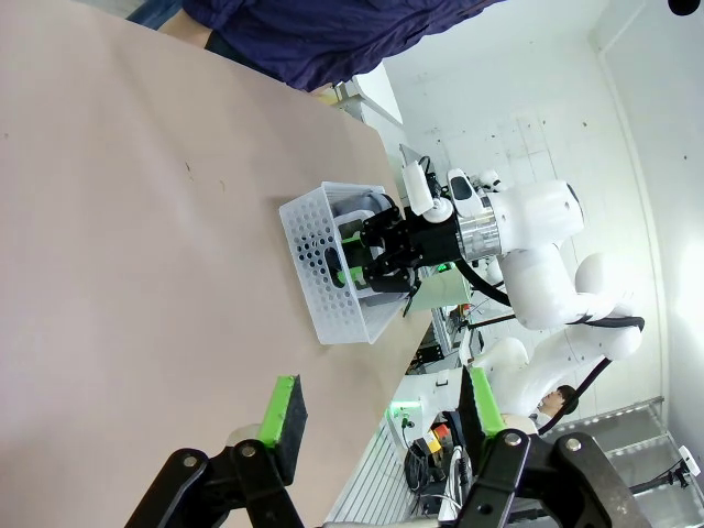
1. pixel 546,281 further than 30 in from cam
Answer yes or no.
No
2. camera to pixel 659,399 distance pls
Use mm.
2699 mm
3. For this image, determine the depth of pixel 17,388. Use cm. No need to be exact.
17 cm
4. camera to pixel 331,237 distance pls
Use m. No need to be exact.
0.48 m
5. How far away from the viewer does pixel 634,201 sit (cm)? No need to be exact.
255 cm
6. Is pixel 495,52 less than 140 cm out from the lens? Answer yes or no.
No
